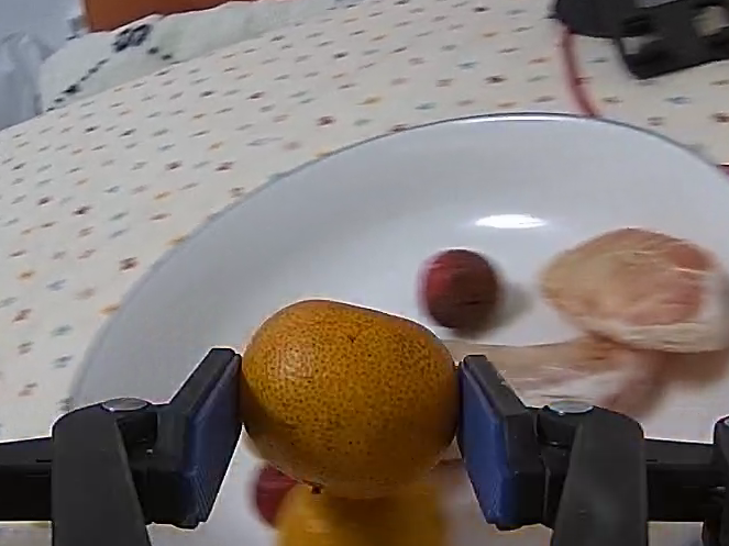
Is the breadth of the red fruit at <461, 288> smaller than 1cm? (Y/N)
N
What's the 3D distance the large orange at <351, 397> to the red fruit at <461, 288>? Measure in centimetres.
12.3cm
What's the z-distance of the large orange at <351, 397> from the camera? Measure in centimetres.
12.5cm
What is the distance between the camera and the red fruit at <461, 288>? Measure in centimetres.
24.4cm
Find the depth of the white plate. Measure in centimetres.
28.0cm
